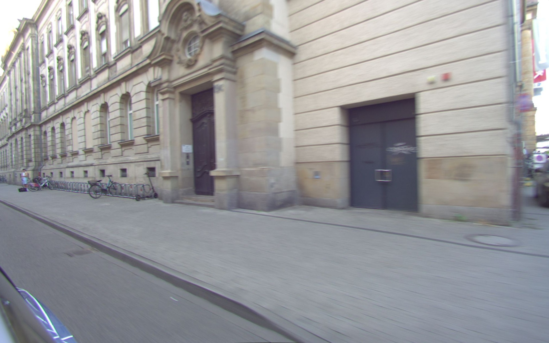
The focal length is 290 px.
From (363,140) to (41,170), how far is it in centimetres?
3493

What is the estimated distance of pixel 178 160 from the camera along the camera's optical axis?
11.4 meters

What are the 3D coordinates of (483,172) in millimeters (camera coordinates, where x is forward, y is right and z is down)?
(6277, 4696, 37)

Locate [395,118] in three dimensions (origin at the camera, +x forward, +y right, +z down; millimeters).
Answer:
(8110, 3560, -1444)

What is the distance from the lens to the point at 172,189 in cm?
1134

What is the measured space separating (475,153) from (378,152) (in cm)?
251

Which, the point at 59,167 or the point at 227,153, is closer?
the point at 227,153

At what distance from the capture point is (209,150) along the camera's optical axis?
10863 millimetres

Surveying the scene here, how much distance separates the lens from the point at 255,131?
8.86m

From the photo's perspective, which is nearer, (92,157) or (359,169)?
(359,169)

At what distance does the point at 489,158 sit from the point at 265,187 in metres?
5.50

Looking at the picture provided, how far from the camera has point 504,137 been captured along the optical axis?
19.8 feet

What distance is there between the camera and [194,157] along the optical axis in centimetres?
1173

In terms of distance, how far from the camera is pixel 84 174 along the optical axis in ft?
69.8

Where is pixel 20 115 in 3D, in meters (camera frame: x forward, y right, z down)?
(34.73, -30.39, -6.49)

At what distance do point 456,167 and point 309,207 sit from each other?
13.6 feet

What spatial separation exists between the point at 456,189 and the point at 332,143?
11.4 ft

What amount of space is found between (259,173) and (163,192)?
5.88 m

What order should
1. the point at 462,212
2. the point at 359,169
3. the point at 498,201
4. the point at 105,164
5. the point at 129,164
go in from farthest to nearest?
the point at 105,164, the point at 129,164, the point at 359,169, the point at 462,212, the point at 498,201

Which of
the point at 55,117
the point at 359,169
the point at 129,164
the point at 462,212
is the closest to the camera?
the point at 462,212

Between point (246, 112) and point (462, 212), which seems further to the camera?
point (246, 112)

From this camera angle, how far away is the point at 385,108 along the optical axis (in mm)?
8303

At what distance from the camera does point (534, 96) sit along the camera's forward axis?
229 inches
